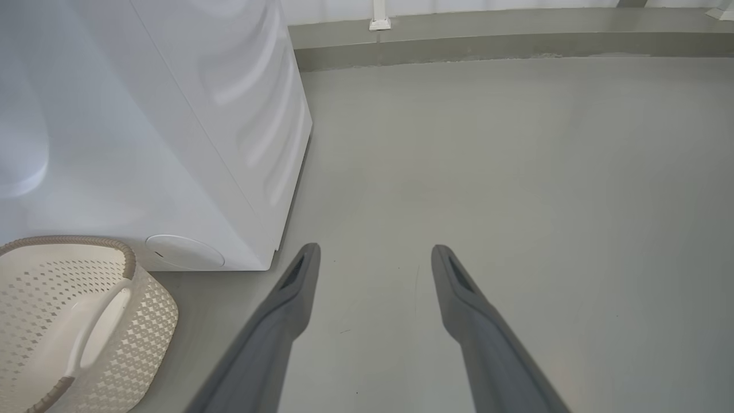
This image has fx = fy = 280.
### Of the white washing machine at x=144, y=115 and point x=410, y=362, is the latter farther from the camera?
Yes

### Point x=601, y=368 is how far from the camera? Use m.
0.323 meters

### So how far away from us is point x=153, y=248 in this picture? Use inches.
15.4 inches

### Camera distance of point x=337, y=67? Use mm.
895 millimeters

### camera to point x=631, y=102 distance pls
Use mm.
666 millimeters

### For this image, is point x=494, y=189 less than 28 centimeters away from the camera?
No

